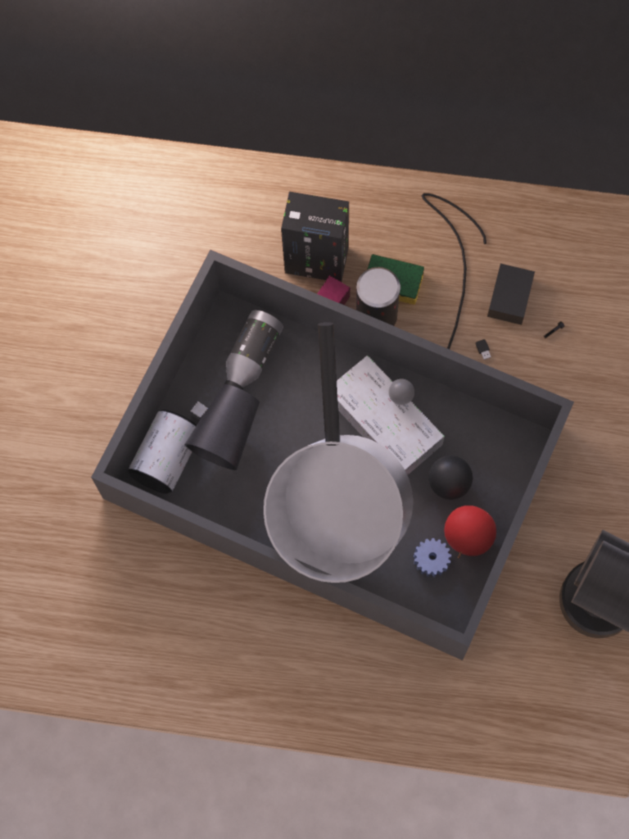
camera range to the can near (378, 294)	2.33 meters
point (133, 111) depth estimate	2.76 meters
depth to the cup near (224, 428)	2.28 meters
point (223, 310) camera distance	2.45 meters
